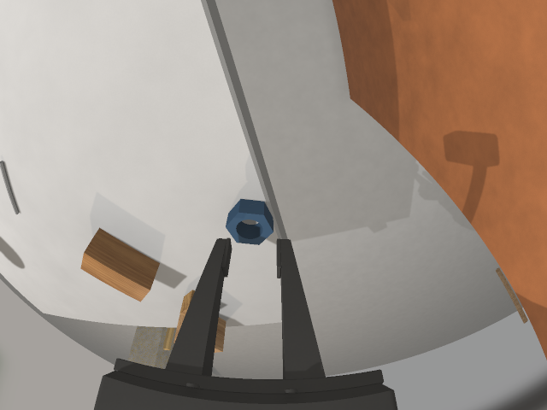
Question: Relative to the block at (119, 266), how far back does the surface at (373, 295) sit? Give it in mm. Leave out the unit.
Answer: 1567

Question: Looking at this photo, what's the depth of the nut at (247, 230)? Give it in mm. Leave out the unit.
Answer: 161

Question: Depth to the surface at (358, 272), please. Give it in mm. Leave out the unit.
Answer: 1534

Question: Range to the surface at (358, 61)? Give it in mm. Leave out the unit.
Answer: 634

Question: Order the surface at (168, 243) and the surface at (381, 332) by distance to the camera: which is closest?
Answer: surface at (168, 243)

